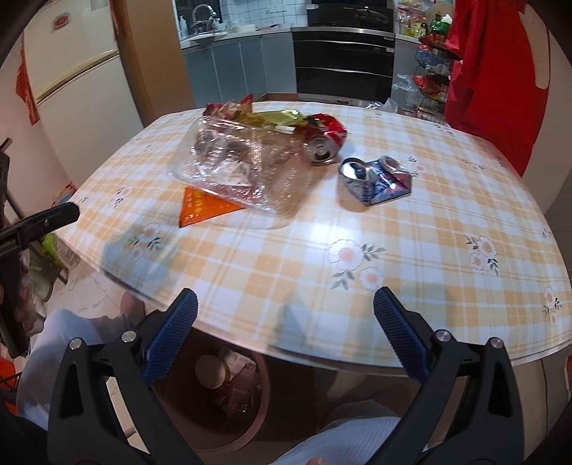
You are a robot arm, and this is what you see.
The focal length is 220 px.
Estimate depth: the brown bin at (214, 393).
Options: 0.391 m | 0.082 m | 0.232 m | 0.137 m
0.391 m

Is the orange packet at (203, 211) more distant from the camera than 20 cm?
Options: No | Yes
Yes

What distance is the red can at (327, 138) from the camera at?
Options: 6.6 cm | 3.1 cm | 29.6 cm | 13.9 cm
29.6 cm

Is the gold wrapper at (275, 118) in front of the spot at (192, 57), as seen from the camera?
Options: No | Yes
Yes

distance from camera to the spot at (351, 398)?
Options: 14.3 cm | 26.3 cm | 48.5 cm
48.5 cm

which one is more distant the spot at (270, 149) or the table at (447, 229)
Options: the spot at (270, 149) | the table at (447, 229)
the spot at (270, 149)

